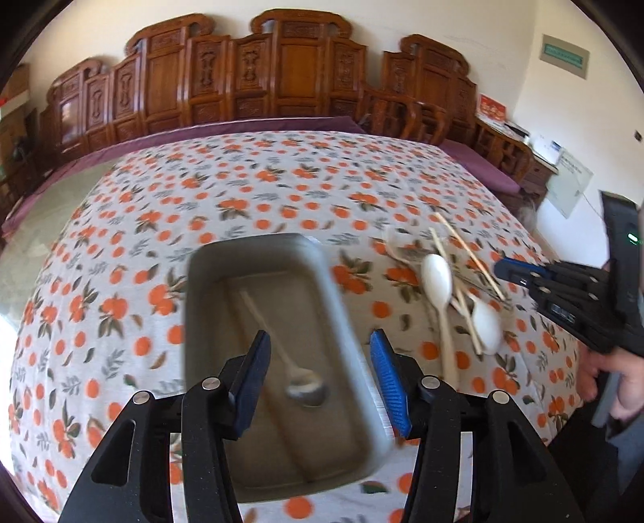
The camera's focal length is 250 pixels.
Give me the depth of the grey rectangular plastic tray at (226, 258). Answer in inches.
I'd estimate 9.0 inches.
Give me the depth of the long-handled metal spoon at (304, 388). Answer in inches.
I'd estimate 7.4 inches.
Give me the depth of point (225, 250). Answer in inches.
I'd estimate 8.7 inches.
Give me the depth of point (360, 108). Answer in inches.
I'd estimate 42.5 inches.
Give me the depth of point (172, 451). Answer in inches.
I'd estimate 5.3 inches.
